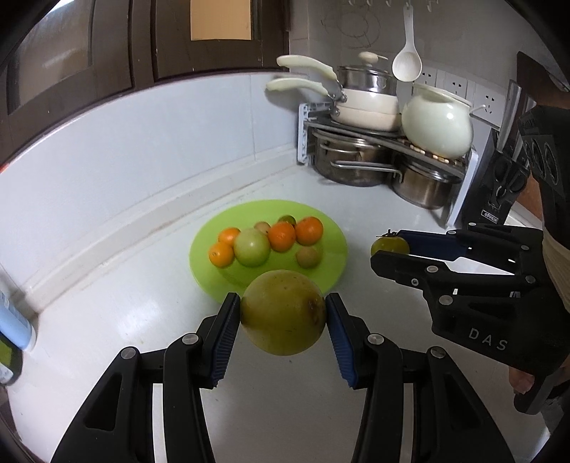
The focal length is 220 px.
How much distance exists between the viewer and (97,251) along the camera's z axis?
276 millimetres

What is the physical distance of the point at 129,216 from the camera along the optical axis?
0.312 meters

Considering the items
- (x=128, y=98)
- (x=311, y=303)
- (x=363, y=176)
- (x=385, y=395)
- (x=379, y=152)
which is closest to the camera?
(x=385, y=395)

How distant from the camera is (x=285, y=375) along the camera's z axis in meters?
0.187

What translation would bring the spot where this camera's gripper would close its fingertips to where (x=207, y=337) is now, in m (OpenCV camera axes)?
(-0.030, 0.003, -0.053)

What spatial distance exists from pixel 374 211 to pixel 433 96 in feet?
0.840

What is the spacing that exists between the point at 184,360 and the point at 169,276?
255mm

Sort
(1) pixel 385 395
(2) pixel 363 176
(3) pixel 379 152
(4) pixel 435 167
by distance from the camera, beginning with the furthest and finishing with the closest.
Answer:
(2) pixel 363 176 → (3) pixel 379 152 → (4) pixel 435 167 → (1) pixel 385 395

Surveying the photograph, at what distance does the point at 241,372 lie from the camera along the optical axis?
18.9cm

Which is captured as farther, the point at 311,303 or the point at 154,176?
the point at 154,176

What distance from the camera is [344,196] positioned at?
0.437 meters

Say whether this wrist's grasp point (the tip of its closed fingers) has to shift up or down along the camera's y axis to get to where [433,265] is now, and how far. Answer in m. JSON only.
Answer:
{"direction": "up", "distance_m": 0.021}

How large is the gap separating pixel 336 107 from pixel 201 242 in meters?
0.394

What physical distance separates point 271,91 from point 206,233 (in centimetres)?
34.0

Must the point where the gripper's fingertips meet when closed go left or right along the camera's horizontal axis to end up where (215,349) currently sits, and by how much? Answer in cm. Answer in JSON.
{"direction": "left", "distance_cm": 2.5}

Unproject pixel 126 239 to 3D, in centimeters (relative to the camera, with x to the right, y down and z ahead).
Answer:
(-27.6, -0.4, 31.4)

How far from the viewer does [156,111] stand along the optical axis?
264 millimetres

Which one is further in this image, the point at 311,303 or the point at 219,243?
the point at 219,243

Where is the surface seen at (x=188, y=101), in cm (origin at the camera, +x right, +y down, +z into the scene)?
(-16.1, -24.1, 29.4)

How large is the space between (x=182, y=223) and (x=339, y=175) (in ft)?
1.123

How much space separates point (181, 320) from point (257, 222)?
0.197 meters

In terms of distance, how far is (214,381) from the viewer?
0.063 meters

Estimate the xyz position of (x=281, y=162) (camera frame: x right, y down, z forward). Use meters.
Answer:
(-0.002, -0.196, 0.516)

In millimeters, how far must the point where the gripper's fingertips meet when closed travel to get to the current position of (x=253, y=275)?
151

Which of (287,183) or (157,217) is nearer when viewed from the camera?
(157,217)

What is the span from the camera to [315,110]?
18.31 inches

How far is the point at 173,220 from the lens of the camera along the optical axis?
374 millimetres
